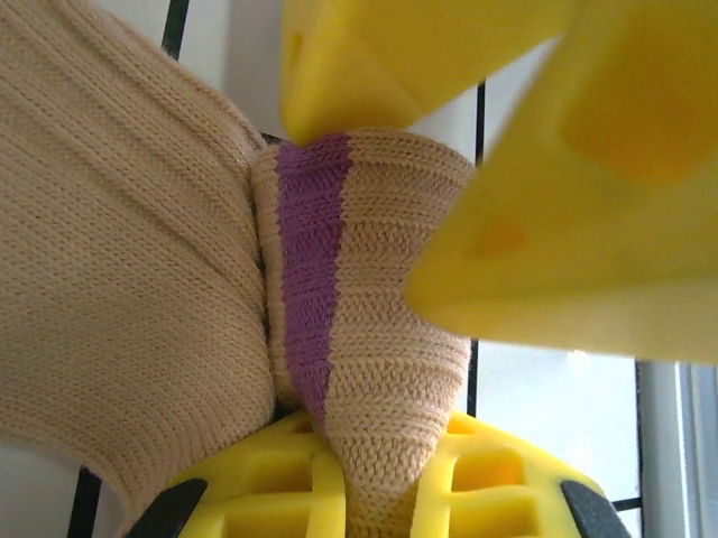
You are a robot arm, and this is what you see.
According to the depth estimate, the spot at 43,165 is 7.4 centimeters from the camera.
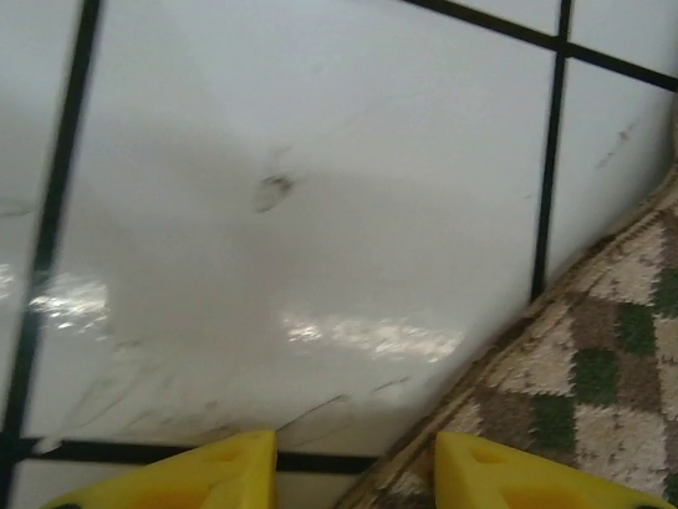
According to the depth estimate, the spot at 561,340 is 10.3 centimeters from the camera.
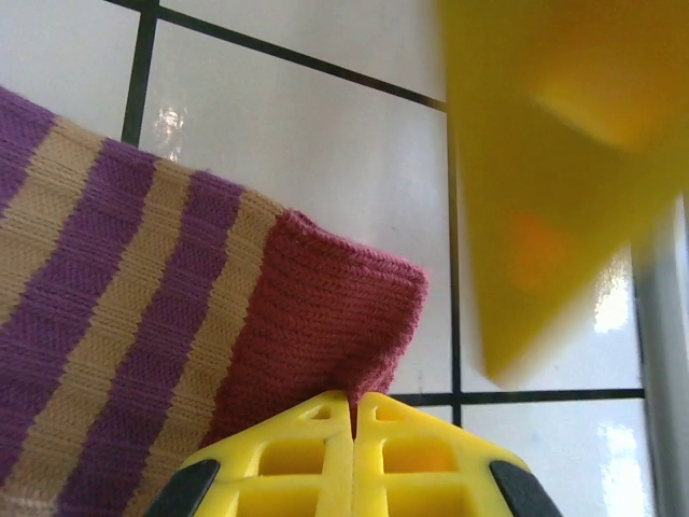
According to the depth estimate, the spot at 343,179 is 13.0 centimeters from the camera.
